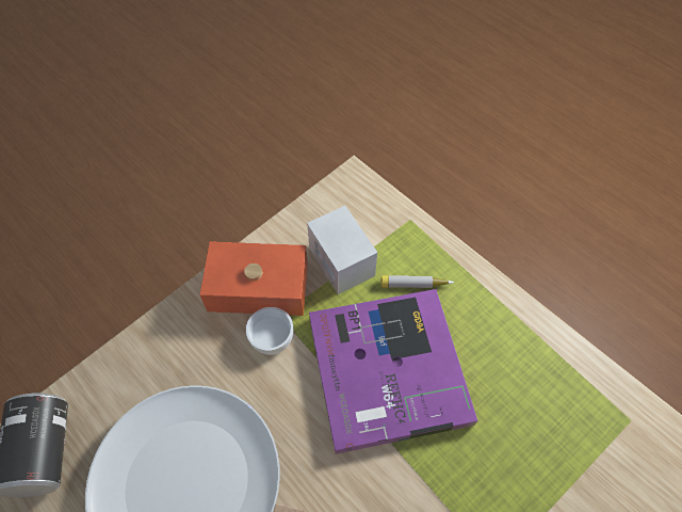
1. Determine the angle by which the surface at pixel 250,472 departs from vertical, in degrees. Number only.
76
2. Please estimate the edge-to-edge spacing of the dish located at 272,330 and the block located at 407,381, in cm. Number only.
2.5
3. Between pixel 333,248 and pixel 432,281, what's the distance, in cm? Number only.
15.8
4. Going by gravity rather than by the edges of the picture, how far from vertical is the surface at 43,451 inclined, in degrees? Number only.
43
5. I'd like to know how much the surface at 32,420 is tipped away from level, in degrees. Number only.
21
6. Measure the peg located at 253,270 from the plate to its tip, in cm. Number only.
0.9
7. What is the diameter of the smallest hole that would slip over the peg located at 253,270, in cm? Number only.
2.4
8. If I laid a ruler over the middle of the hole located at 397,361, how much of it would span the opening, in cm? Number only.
1.5
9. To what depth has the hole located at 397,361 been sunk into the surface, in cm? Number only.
0.6
